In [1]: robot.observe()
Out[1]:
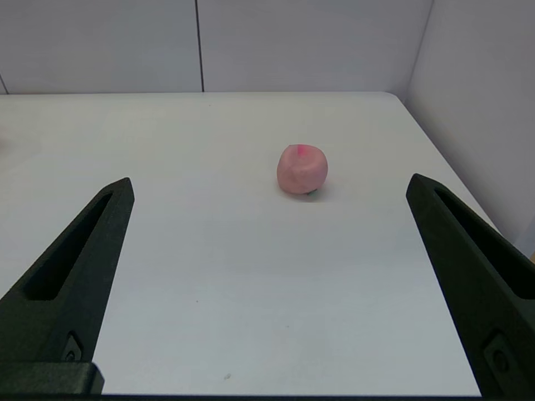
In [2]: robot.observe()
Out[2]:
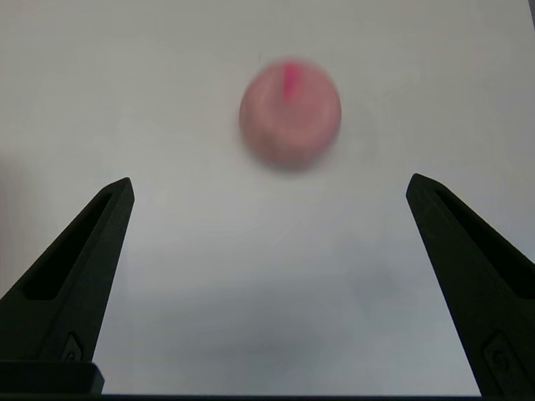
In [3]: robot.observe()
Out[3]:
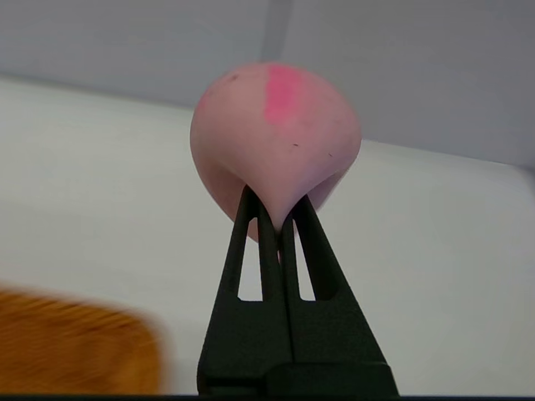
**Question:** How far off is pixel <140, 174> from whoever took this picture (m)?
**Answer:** Approx. 0.38 m

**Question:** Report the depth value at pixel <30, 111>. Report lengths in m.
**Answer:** Approx. 0.41 m

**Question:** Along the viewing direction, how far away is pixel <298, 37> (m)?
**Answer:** Approx. 0.36 m

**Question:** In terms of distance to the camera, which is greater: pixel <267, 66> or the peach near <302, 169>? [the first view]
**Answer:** Pixel <267, 66>

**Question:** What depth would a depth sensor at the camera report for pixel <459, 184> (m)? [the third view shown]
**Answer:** Approx. 0.46 m

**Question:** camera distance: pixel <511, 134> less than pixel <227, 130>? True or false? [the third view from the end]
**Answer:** True

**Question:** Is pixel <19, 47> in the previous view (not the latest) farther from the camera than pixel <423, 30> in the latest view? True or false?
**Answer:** False

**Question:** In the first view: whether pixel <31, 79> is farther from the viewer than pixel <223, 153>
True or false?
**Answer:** True

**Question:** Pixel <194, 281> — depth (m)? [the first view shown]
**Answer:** Approx. 0.32 m

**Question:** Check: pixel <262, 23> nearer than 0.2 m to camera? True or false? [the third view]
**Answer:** False

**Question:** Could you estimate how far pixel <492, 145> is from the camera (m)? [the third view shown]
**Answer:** Approx. 0.46 m

